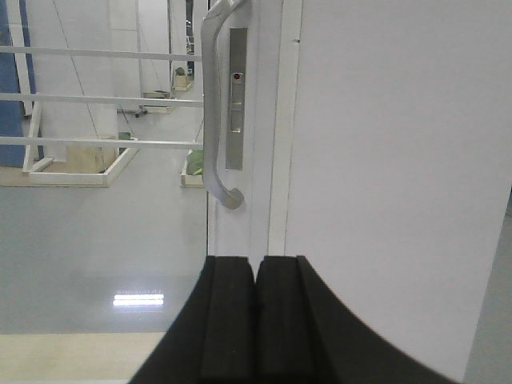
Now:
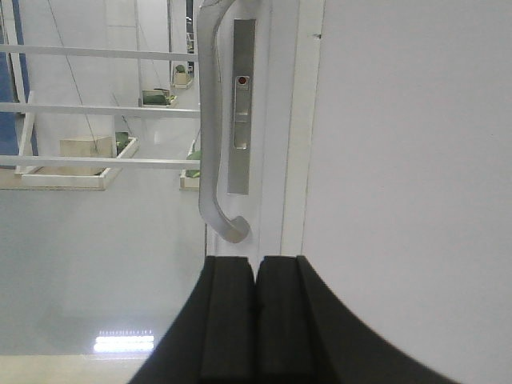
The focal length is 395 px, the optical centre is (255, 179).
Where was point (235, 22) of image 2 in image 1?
[231, 30]
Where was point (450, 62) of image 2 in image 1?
[403, 61]
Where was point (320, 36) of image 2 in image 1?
[299, 41]
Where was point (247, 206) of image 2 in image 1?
[241, 179]
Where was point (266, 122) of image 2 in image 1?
[256, 110]
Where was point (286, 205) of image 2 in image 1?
[273, 178]
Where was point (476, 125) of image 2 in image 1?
[426, 112]
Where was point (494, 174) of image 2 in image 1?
[443, 152]
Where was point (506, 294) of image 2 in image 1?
[458, 255]
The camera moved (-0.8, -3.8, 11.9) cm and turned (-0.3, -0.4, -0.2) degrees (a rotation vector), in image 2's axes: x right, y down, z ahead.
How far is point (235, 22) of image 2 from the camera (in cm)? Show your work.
Same point in image 1: (231, 30)
Lens distortion: small
Corrected for the turn = (231, 30) rotated by (0.3, 0.4, 0.2) degrees = (234, 28)
Parallax in y = 28 - 22 = 6 px, too small to triangulate
Estimated depth: about 46.4 cm
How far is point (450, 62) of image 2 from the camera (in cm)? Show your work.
Same point in image 1: (403, 61)
Lens distortion: small
Corrected for the turn = (403, 61) rotated by (0.3, 0.4, 0.2) degrees = (407, 59)
Parallax in x = 407 - 450 = -43 px
Pixels from centre = 407 - 255 = 152 px
Depth = (focal length * move right - pixels from centre * move ahead) / parallax = (395 * (-0.8) - 152 * 11.9) / (-43) = (-316 - 1808.8) / (-43) = -2124.8 / (-43) = 49.4 cm
